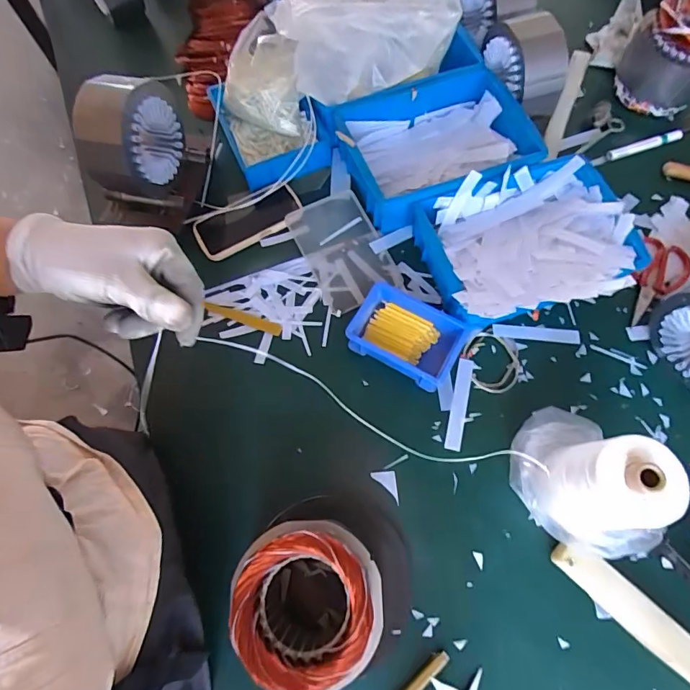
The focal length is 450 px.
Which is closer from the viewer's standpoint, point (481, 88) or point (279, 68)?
point (279, 68)

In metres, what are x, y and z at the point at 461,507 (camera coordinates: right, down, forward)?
(0.150, 0.209, 0.577)

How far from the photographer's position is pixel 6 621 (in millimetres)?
203

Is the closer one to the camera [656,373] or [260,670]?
[260,670]

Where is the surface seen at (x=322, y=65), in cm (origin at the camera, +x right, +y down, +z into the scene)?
(-3.4, -42.0, 67.1)

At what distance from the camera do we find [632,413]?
0.62m

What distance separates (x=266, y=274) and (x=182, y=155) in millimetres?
239

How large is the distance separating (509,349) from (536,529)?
24.3 centimetres

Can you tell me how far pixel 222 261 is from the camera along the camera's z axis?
0.71 metres

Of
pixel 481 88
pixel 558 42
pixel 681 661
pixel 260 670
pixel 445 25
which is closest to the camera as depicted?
pixel 260 670

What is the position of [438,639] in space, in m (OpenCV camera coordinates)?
(0.109, 0.345, 0.524)

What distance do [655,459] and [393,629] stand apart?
0.34 metres

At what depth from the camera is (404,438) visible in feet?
1.99

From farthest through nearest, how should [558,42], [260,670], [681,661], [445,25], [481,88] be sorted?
[481,88] > [558,42] > [445,25] > [681,661] > [260,670]

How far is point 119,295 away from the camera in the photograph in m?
0.31

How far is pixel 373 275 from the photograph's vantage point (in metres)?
0.71

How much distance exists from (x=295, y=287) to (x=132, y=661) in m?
0.49

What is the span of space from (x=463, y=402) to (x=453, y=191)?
303 millimetres

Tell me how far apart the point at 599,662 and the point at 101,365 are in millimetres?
1434

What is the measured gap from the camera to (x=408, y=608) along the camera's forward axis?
1.763 feet

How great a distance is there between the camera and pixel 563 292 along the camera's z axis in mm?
564

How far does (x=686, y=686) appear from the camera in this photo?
19.48 inches

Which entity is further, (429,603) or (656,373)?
(656,373)
